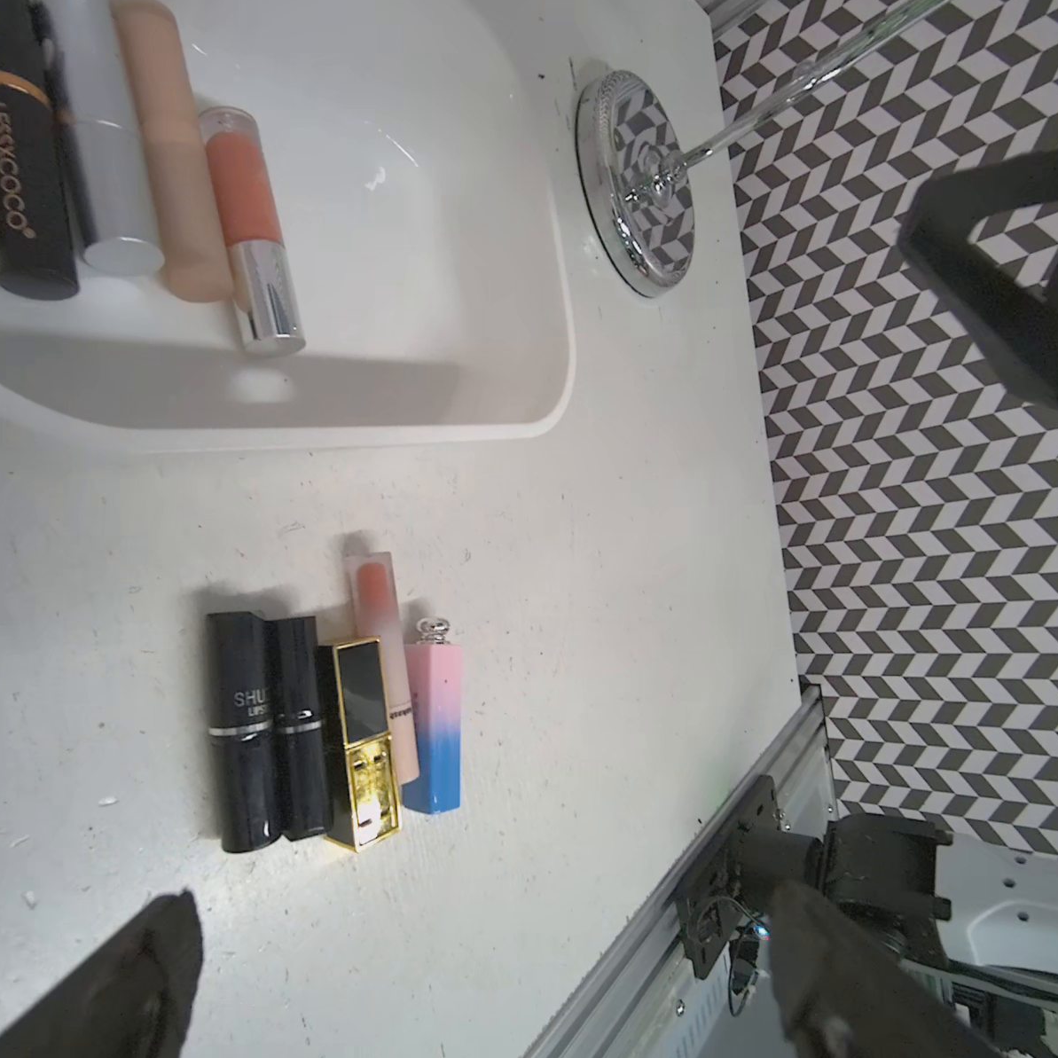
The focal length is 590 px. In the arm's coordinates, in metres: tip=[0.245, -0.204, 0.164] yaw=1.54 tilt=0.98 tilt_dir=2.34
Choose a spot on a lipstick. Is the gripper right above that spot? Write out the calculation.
Lipstick: pixel (364, 567)
Spot straight below the gripper: (132, 788)
Offset right in the picture: about 0.086 m
Offset up in the picture: about 0.079 m
Picture right, in the arm's axes = (cos(yaw), sin(yaw)) = (cos(1.54), sin(1.54)) = (0.031, 1.000)
Picture up, in the arm's axes = (-sin(yaw), cos(yaw)) = (-1.000, 0.031)
Move = offset right * picture right + offset up * picture up = 0.086 * (0.031, 1.000) + 0.079 * (-1.000, 0.031) = (-0.076, 0.088) m
Target = tip + move = (0.245, -0.204) + (-0.076, 0.088) = (0.169, -0.116) m
Length of the move = sqrt((-0.076)^2 + 0.088^2) = 0.116 m
Lined up (within 0.02 m)? 0.116 >= 0.02, so no
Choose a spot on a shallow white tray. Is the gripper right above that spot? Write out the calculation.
Shallow white tray: pixel (377, 87)
Spot straight below the gripper: (132, 788)
Offset right in the picture: about 0.060 m
Offset up in the picture: about 0.265 m
Picture right, in the arm's axes = (cos(yaw), sin(yaw)) = (cos(1.54), sin(1.54)) = (0.031, 1.000)
Picture up, in the arm's axes = (-sin(yaw), cos(yaw)) = (-1.000, 0.031)
Move = offset right * picture right + offset up * picture up = 0.060 * (0.031, 1.000) + 0.265 * (-1.000, 0.031) = (-0.263, 0.068) m
Target = tip + move = (0.245, -0.204) + (-0.263, 0.068) = (-0.018, -0.136) m
Length of the move = sqrt((-0.263)^2 + 0.068^2) = 0.272 m
Lined up (within 0.02 m)? 0.272 >= 0.02, so no
